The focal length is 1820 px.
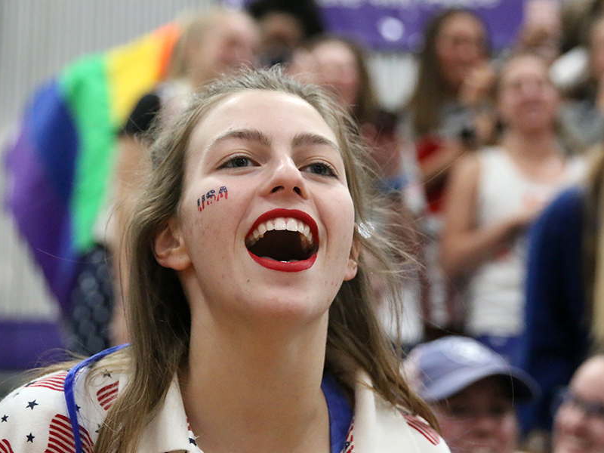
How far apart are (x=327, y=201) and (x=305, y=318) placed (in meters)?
0.30

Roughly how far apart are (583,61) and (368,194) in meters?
4.55

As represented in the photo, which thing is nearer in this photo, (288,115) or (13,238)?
(288,115)

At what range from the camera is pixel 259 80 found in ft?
13.1

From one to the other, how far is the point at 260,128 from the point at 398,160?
13.1 feet

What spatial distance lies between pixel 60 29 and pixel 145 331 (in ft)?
22.4

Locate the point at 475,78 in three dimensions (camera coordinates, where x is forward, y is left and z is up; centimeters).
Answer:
(821, -78, 66)

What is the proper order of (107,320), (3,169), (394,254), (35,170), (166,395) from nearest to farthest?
(166,395) → (394,254) → (107,320) → (35,170) → (3,169)

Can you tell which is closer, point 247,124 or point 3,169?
point 247,124

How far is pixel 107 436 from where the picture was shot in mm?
3255

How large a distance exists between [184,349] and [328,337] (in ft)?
1.38

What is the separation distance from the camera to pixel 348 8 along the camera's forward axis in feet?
33.1

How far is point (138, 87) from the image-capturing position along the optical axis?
788cm

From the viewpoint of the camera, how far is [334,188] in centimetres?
359

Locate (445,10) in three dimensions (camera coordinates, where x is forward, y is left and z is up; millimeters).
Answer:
(8674, -680, 1024)

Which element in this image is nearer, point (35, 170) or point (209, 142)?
point (209, 142)

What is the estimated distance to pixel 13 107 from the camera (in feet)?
33.1

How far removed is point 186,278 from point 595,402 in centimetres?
209

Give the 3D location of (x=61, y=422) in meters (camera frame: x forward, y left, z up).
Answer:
(3.30, 0.43, -0.35)

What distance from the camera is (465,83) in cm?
835

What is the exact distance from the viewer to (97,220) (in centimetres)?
644

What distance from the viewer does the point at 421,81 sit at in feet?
26.9

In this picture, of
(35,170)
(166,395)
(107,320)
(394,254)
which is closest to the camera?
(166,395)
